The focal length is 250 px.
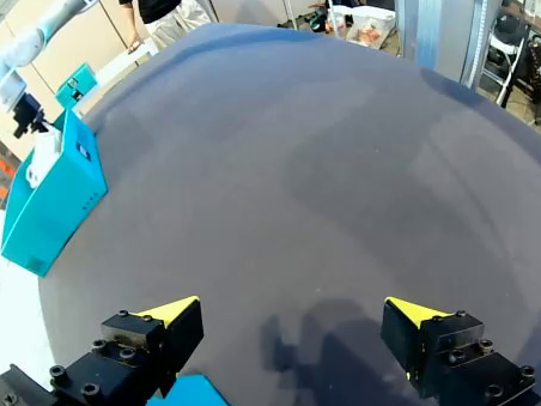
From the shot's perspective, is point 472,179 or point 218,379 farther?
point 472,179

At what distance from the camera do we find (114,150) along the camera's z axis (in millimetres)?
539

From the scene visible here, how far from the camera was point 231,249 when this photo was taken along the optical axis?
1.027ft

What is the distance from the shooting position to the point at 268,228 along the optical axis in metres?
0.314

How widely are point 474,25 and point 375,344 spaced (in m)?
0.853

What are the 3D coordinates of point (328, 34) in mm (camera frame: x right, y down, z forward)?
(533, -1673, 2053)

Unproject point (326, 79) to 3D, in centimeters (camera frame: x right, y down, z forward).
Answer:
(10.3, -23.9, 44.0)

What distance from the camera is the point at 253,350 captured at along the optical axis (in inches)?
9.55

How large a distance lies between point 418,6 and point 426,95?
0.445m

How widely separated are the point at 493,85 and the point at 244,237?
2.170m

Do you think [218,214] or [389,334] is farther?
[218,214]

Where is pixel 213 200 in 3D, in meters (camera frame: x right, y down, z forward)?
(-0.082, -0.003, 0.361)

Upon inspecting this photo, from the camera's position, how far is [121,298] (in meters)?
0.321

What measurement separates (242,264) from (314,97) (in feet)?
1.008

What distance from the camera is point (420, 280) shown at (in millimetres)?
229

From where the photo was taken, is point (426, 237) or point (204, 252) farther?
point (204, 252)

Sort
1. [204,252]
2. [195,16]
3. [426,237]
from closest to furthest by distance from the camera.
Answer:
[426,237]
[204,252]
[195,16]

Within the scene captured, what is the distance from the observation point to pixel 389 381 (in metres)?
0.186

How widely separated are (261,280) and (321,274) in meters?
0.069

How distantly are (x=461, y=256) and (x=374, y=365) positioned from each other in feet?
0.514

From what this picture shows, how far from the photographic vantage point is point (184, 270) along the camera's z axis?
1.039 feet

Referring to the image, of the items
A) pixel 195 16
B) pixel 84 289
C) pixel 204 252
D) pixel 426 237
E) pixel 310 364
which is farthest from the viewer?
pixel 195 16

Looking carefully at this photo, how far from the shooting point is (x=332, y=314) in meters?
0.241
